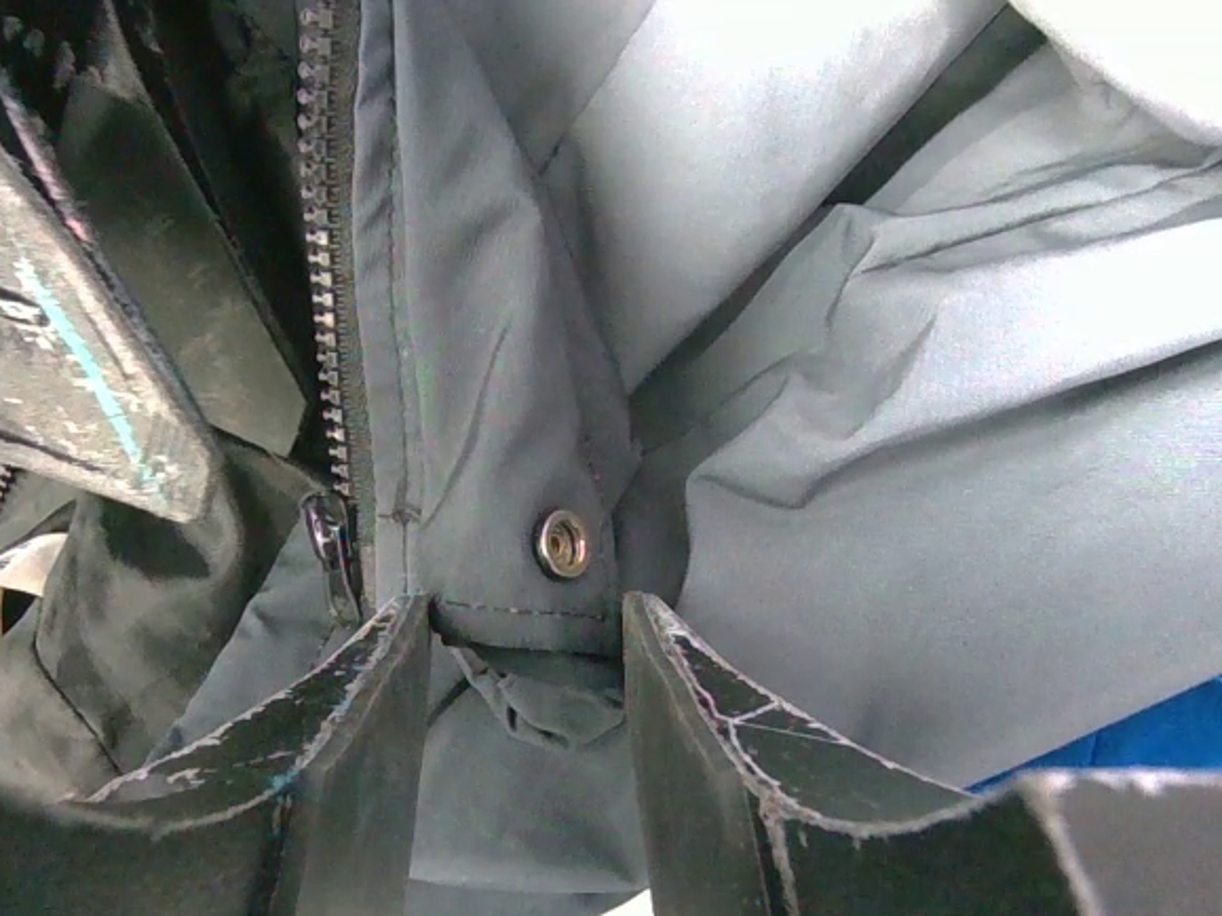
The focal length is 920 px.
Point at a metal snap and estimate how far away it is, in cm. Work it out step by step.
Pixel: (566, 528)
Edges: (563, 511), (563, 579)
Span in pixels = 579 − 511 = 68 px
Actual span ≈ 1.1 cm
Distance from the camera = focal length × actual span ÷ span in pixels = 920 × 1.1 ÷ 68 = 14.9 cm
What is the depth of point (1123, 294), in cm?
13.4
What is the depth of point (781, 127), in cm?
16.9
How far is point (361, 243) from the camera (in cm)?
13.8
